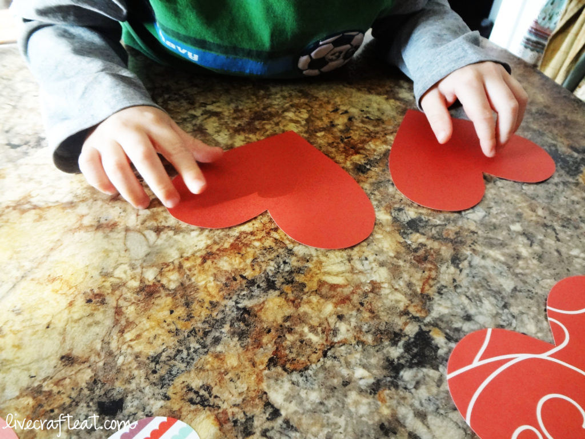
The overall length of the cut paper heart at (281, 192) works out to 11.5 cm.
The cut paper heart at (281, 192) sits 28.8 cm from the camera.
